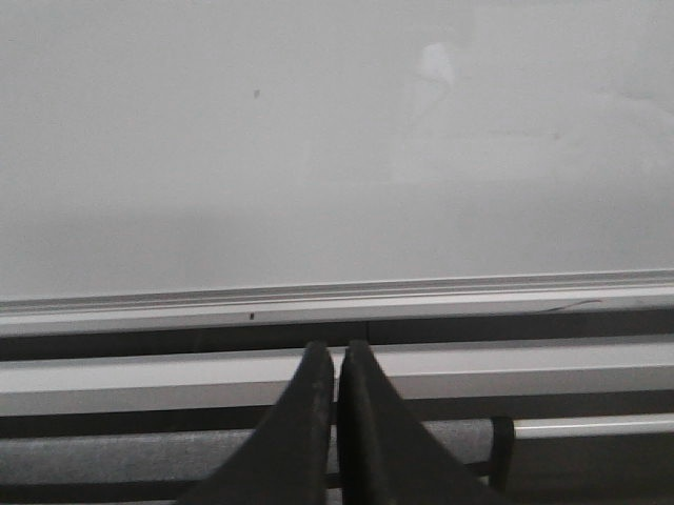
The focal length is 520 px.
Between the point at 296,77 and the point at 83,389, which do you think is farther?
the point at 83,389

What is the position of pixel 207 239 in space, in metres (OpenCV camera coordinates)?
(-0.052, 0.003, 0.209)

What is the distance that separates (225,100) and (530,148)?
10.7cm

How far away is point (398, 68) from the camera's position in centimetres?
16.8

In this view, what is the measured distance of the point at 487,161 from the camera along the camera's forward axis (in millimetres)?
187

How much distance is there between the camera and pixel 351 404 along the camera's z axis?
0.09 metres

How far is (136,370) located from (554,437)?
0.735ft

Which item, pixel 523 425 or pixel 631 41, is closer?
pixel 631 41

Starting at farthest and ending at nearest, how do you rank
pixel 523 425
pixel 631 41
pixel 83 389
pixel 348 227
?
1. pixel 523 425
2. pixel 83 389
3. pixel 348 227
4. pixel 631 41

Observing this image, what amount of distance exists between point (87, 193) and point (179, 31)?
7.4 centimetres

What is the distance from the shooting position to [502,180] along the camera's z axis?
0.19 metres

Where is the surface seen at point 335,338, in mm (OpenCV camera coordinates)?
(-1, 49, 237)

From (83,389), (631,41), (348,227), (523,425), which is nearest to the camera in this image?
(631,41)

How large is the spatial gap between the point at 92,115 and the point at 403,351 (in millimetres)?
167

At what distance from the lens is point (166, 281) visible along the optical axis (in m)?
0.22

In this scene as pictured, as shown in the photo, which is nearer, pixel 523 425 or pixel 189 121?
pixel 189 121

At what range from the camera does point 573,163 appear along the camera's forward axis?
0.19m

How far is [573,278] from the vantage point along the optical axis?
0.22m

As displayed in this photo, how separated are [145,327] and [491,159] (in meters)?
0.17

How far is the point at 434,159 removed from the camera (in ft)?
0.61

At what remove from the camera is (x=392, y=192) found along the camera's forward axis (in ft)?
0.64

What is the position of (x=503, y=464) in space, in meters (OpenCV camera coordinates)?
(0.096, 0.134, 0.302)

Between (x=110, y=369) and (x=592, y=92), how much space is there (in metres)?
0.23
